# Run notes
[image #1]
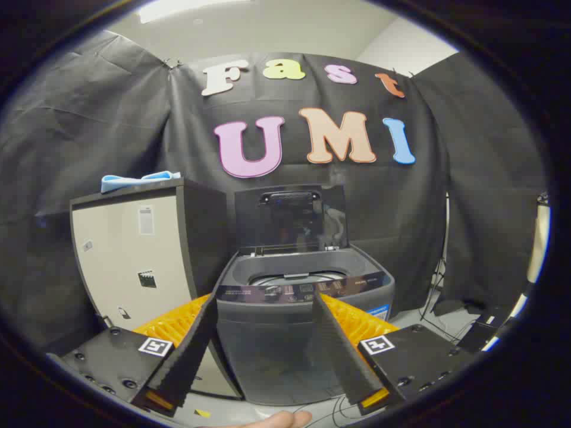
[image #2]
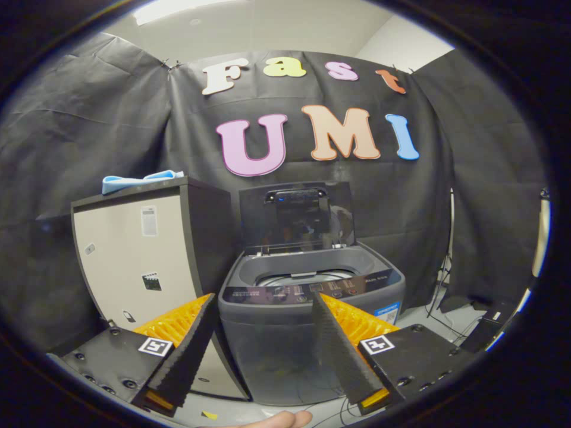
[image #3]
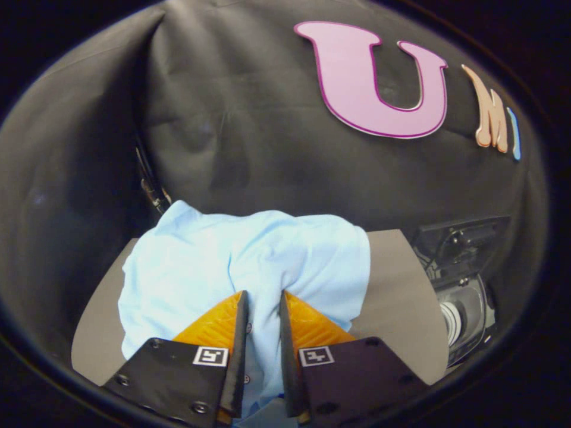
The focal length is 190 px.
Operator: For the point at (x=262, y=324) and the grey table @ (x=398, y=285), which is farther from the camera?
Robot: I'd go with the grey table @ (x=398, y=285).
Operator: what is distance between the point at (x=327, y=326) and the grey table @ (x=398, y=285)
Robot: It's about 10.8 centimeters.
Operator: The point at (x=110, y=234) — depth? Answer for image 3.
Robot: Maybe 20.9 centimeters.
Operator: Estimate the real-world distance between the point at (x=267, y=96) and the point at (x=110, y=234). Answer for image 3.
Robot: Somewhere around 37.1 centimeters.
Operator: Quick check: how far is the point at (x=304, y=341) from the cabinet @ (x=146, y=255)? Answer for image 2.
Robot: Looks like 33.2 centimeters.
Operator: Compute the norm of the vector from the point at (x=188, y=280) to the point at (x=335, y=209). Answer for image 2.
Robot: It's about 45.2 centimeters.
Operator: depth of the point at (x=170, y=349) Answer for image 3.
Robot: 5.0 centimeters.
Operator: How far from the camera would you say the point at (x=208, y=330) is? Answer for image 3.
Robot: Looks like 7.8 centimeters.
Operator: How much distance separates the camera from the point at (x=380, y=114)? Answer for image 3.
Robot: Approximately 28.5 centimeters.
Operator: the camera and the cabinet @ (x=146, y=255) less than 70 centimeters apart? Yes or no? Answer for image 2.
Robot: Yes.
